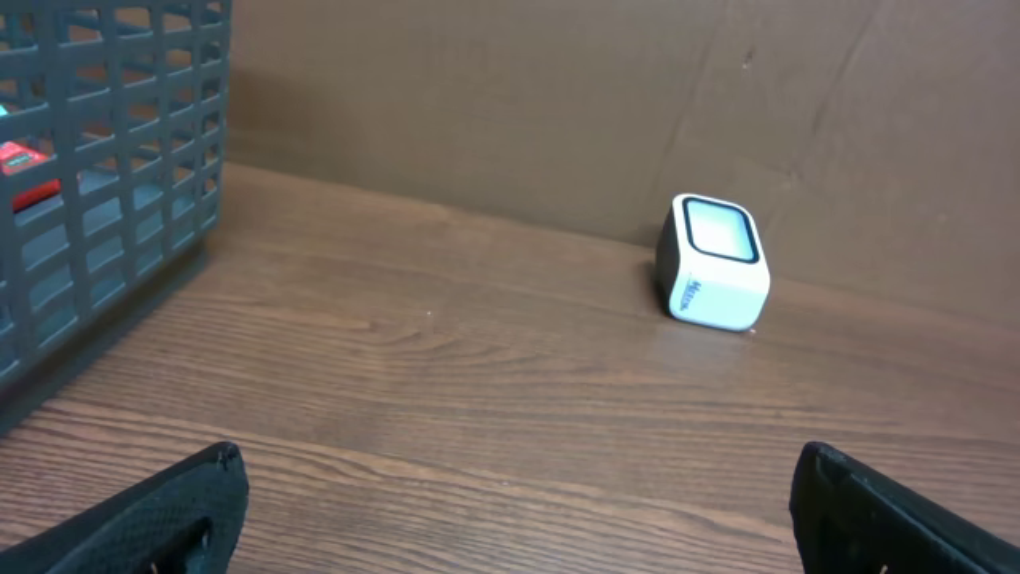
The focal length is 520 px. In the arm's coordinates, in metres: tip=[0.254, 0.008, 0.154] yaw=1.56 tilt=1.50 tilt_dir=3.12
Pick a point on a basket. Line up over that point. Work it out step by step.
Basket: pixel (112, 64)
Spot straight below the gripper: below the image
Gap right in the image ≈ -0.198 m
Gap up in the image ≈ 0.199 m
Image right, in the arm's axes = (cos(yaw), sin(yaw)) = (cos(1.56), sin(1.56)) = (0.011, 1.000)
Image up, in the arm's axes = (-sin(yaw), cos(yaw)) = (-1.000, 0.011)
Move = gap right * image right + gap up * image up = -0.198 * (0.011, 1.000) + 0.199 * (-1.000, 0.011) = (-0.201, -0.196) m
New position = tip + move = (0.254, 0.008) + (-0.201, -0.196) = (0.053, -0.188) m
Distance to move = sqrt((-0.201)^2 + (-0.196)^2) = 0.281 m
Lined up to begin with (within 0.02 m)? 0.281 >= 0.02, so no
